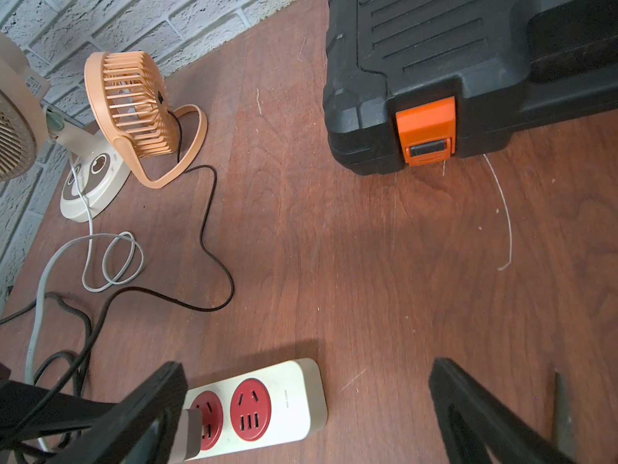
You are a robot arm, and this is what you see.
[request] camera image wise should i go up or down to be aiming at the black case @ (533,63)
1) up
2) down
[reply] 1
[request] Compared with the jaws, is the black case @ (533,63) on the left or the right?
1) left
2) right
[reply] 2
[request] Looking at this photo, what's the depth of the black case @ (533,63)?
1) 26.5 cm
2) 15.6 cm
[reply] 2
